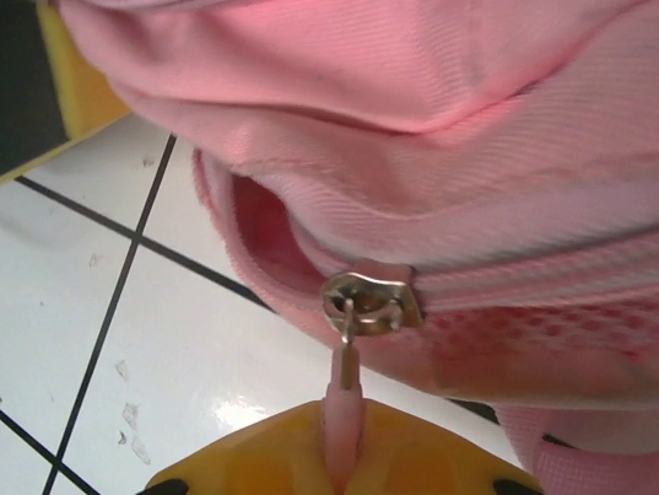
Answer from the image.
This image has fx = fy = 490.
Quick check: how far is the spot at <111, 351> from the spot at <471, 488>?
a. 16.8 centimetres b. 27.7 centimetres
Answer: a
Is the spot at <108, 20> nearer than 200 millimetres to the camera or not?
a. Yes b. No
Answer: a
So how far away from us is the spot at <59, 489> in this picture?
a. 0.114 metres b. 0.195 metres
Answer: b
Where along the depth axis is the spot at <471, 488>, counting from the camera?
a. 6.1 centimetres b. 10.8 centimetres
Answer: a
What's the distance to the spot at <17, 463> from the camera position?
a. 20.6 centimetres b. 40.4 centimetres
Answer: a
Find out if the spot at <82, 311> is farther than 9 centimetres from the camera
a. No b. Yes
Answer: b
